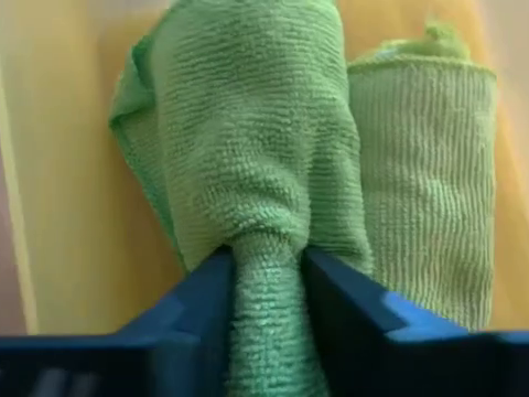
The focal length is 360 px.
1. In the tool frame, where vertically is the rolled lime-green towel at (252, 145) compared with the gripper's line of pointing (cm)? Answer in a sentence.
To bring the jaws onto the rolled lime-green towel at (252, 145) vertically in the wrist view, the gripper should travel 3.6 cm up.
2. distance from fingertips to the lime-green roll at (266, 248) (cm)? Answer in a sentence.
Measured from the fingertips, the lime-green roll at (266, 248) is 2.0 cm away.
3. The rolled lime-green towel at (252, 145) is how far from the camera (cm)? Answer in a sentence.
Relative to the camera, the rolled lime-green towel at (252, 145) sits at a depth of 9.7 cm.
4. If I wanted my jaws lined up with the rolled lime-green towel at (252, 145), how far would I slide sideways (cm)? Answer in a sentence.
The sideways correction needed to align the end effector with the rolled lime-green towel at (252, 145) is 0.5 cm to the left.
